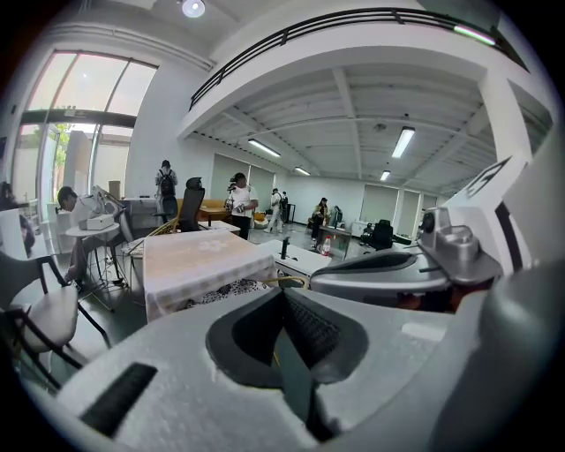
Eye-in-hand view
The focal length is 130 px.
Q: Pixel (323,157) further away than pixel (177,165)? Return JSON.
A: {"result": true}
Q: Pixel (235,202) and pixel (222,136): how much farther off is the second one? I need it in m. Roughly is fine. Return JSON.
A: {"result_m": 1.0}
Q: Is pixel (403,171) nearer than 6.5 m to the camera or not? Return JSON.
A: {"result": true}
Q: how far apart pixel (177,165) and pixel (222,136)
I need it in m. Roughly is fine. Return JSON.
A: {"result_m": 1.5}
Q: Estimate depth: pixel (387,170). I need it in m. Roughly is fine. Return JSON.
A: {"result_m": 3.3}
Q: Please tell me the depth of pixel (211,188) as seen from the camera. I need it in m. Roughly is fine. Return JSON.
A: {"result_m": 3.9}
